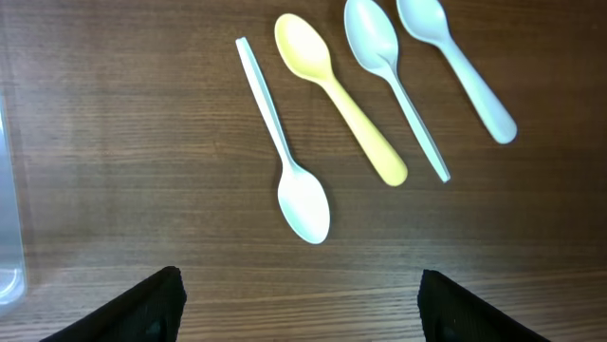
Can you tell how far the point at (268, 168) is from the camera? Approximately 24.8 centimetres
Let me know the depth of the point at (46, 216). Approximately 23.5 centimetres
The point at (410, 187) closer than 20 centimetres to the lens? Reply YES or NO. NO
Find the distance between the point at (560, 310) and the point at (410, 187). Approximately 20.1 centimetres
